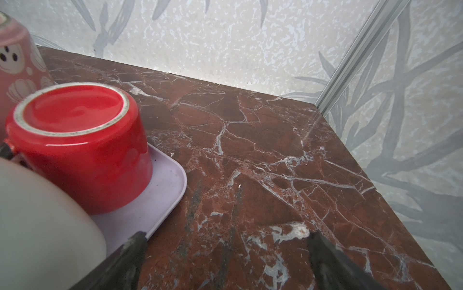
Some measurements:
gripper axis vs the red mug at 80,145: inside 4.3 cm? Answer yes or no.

No

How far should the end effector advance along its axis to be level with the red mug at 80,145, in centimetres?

Around 3.7 cm

